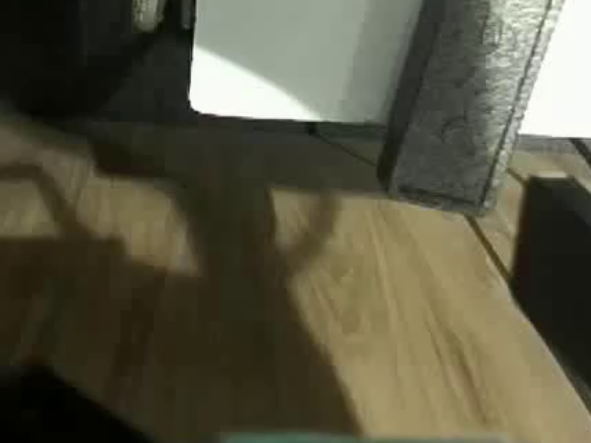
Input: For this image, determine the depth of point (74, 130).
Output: 140.8 centimeters
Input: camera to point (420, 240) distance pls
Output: 116.4 centimeters
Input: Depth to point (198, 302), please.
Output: 96.1 centimeters
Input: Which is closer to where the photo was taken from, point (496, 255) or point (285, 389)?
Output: point (285, 389)
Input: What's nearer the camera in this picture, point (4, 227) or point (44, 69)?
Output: point (4, 227)
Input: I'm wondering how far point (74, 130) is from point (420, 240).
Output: 52.1 centimeters
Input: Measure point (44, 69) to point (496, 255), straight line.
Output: 68.3 centimeters
